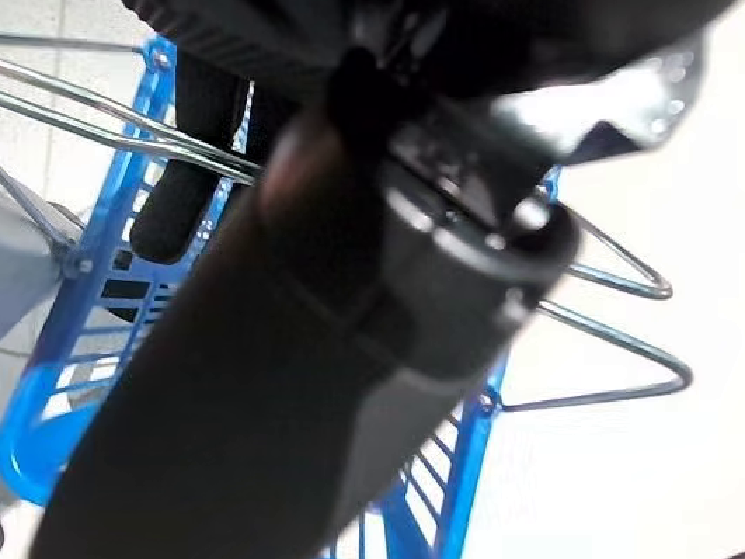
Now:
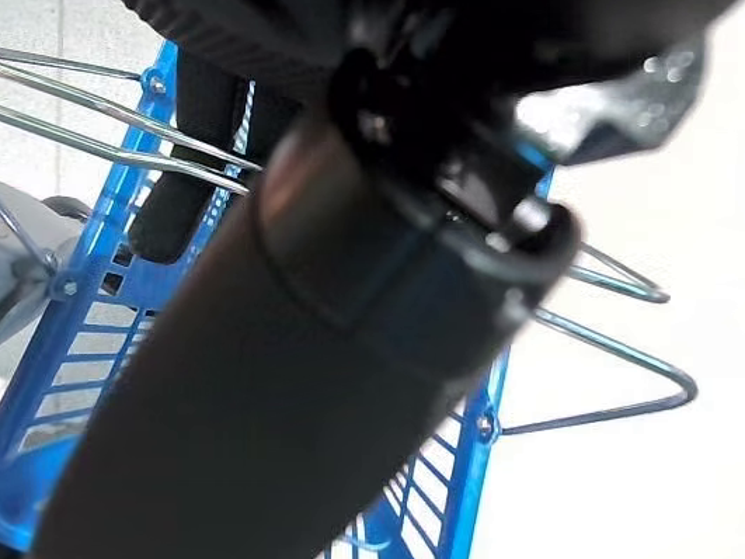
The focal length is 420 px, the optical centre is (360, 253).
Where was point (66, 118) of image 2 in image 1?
[58, 112]
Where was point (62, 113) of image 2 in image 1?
[55, 106]
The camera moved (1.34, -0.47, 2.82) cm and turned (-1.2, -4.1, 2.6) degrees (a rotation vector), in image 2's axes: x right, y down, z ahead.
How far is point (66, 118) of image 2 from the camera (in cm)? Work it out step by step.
Same point in image 1: (58, 112)
Lens distortion: small
With the camera's turn undone = (58, 112) rotated by (1.2, 4.1, -2.6) degrees = (94, 122)
Disparity in x = 94 - 66 = 28 px
Pixels from centre = 94 - 360 = -266 px
Depth = (focal length × move right - pixels from centre × move ahead) / disparity = (420 × 1.34 - (-266) × 2.82) / 28 = (562.8 - (-750.12)) / 28 = 1312.92 / 28 = 46.9 cm
